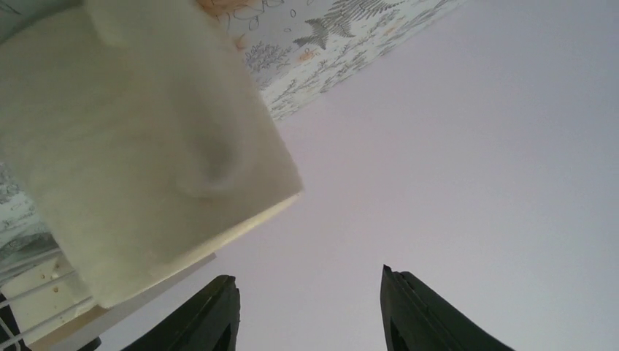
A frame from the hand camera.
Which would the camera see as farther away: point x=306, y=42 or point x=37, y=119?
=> point x=306, y=42
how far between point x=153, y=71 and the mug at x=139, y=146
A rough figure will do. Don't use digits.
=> twenty-three millimetres
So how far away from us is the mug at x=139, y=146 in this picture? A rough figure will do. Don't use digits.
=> ninety-one millimetres
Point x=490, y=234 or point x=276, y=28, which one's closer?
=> point x=276, y=28
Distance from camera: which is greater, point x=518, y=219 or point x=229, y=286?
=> point x=518, y=219
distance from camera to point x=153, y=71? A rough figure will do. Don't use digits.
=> ninety-two millimetres
